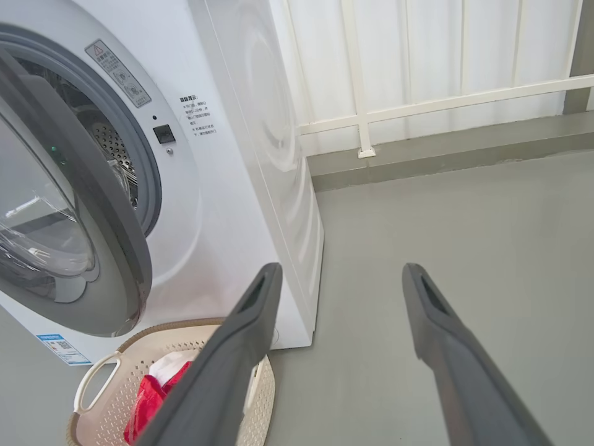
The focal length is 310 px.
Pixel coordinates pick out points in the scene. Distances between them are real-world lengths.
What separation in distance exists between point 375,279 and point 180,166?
529 millimetres

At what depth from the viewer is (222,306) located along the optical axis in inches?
22.39

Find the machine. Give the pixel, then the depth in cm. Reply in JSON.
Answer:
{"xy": [234, 185], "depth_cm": 43.6}

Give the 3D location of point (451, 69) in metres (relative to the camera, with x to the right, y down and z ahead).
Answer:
(0.611, -0.607, 1.189)

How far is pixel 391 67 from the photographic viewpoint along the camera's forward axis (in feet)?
4.013

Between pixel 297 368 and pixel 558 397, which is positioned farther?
pixel 297 368

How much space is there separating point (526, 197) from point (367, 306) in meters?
0.661

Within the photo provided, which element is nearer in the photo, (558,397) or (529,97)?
(558,397)

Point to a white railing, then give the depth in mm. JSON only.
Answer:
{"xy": [463, 98], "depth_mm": 1184}

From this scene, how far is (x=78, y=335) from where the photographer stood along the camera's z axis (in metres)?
0.674

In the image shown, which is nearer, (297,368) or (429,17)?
(297,368)

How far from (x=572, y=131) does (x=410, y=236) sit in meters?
0.811

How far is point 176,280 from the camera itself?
546 millimetres

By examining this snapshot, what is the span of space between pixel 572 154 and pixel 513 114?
326 millimetres

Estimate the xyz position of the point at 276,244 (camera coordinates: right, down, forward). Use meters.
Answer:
(-0.032, 0.035, 0.496)

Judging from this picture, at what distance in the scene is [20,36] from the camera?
39.4 centimetres

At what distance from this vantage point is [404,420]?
1.490 ft

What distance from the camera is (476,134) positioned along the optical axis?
4.132ft

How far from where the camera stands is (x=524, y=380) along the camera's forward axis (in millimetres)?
447
